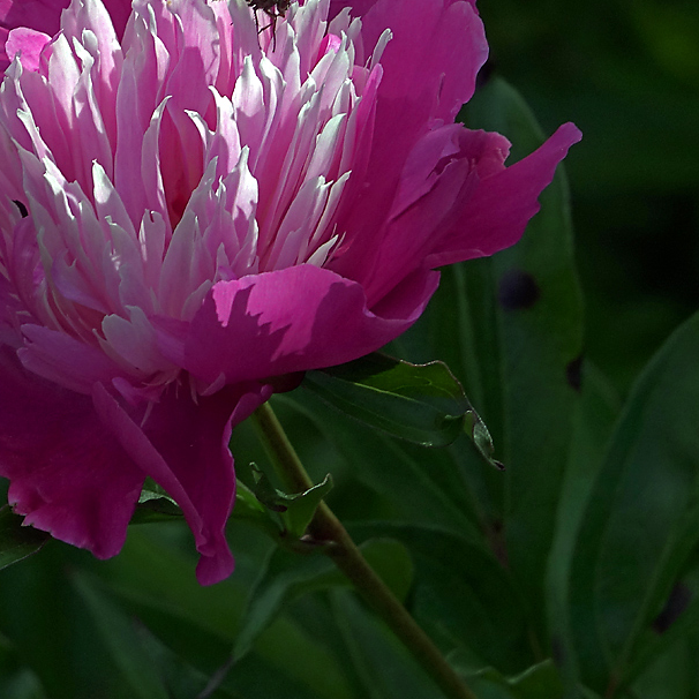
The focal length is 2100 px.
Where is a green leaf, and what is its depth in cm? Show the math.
Pixel: (518, 358)
Endpoints: (504, 82), (538, 629)
Size in pixels = sqrt((538 - 504)^2 + (629 - 82)^2) = 548 px
Actual size: about 10.7 cm
Depth = focal length * actual size / size in pixels = 2100 * 10.7 / 548 = 41.0 cm
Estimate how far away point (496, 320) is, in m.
0.409
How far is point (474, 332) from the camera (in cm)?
41.0
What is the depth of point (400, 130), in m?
0.320
